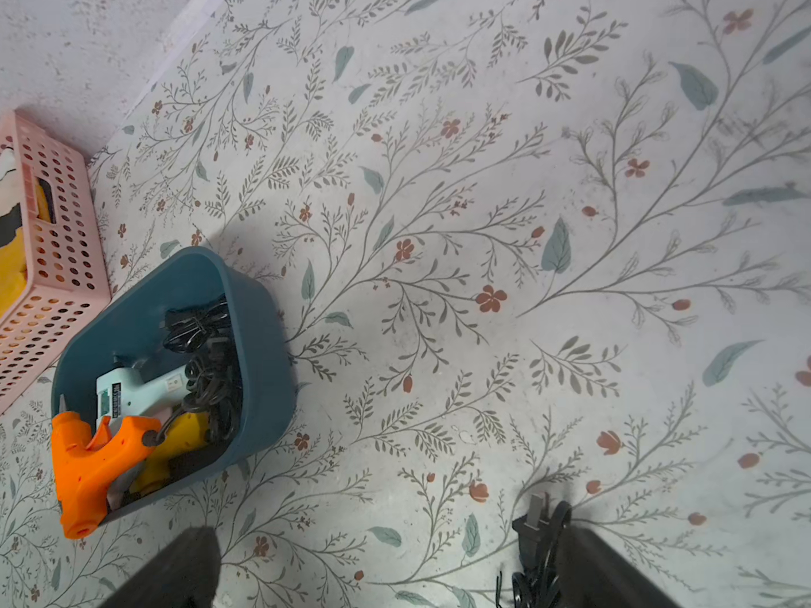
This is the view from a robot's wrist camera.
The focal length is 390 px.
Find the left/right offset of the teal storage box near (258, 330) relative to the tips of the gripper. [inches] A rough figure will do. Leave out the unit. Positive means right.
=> -4
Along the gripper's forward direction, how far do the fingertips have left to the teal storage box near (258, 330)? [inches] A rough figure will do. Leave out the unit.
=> 8
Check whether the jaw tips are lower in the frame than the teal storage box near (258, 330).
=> yes
